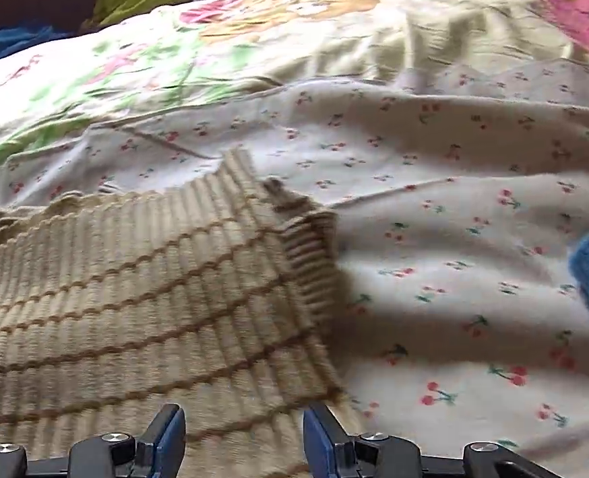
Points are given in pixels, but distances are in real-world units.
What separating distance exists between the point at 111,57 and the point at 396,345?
714 mm

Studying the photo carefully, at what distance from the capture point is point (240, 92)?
471 millimetres

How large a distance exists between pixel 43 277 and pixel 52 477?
22.6 centimetres

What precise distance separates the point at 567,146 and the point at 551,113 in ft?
0.095

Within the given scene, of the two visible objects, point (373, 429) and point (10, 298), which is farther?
point (10, 298)

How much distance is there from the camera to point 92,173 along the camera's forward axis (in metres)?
0.410

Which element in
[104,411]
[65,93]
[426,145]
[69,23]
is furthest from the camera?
[69,23]

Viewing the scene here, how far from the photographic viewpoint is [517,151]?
334 mm

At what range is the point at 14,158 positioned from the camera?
44.9 centimetres

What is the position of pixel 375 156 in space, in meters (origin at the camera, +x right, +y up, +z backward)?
(0.061, 0.063, -0.374)

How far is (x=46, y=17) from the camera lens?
69.36 inches

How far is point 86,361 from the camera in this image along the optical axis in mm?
216

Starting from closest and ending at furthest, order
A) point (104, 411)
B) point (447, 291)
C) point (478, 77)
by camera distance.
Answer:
point (104, 411) → point (447, 291) → point (478, 77)

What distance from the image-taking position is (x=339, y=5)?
2.402 feet

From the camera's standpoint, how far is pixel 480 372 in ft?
0.697

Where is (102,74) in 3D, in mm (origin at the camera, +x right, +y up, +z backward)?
(-275, 248, -673)

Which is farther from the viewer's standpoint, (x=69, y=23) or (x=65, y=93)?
(x=69, y=23)

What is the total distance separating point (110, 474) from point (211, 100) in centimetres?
43.3

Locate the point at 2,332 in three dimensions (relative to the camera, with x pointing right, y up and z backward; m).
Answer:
(-0.156, -0.048, -0.234)

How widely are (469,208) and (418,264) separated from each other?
53 millimetres

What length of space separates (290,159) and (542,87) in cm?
25.1

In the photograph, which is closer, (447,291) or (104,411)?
(104,411)

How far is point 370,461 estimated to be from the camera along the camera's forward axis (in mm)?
91
